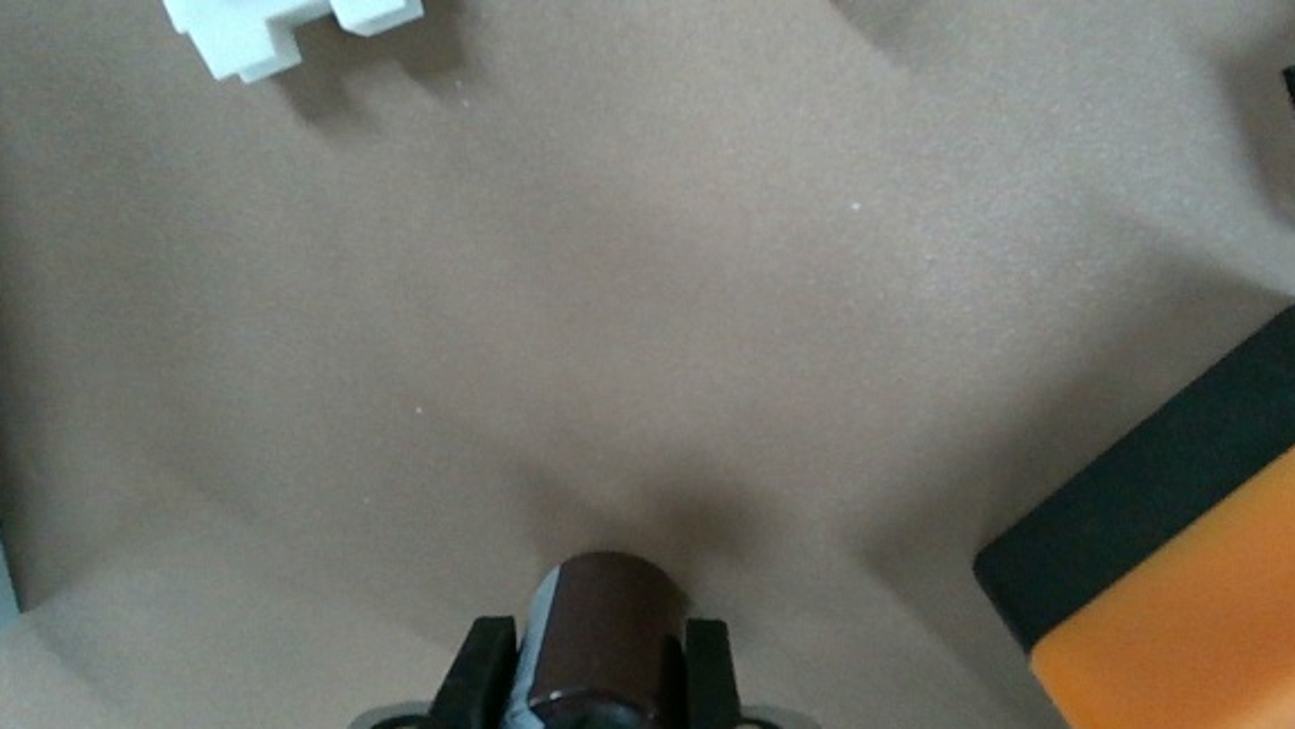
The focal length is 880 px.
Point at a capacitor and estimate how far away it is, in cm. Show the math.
Location: (592, 725)
Opposite edges: (508, 705), (684, 705)
Apparent span = 684 - 508 = 176 px
Actual span ≈ 2.6 cm
Distance = focal length · actual span / apparent span = 880 · 2.6 / 176 = 13.0 cm
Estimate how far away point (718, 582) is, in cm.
16.7
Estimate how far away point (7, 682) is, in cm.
17.7
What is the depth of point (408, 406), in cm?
16.0
